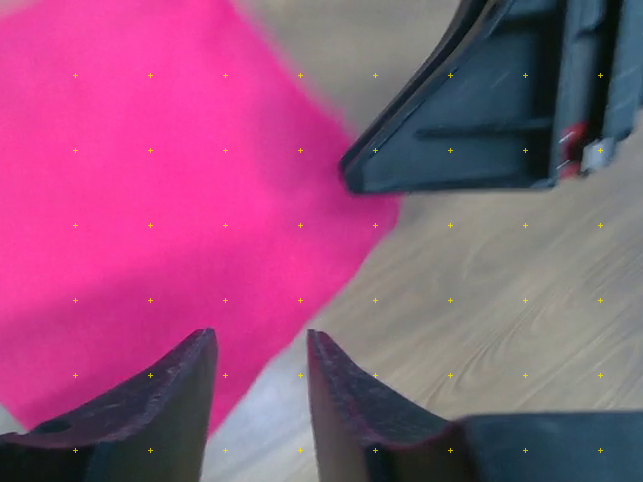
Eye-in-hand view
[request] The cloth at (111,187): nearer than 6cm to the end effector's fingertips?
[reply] No.
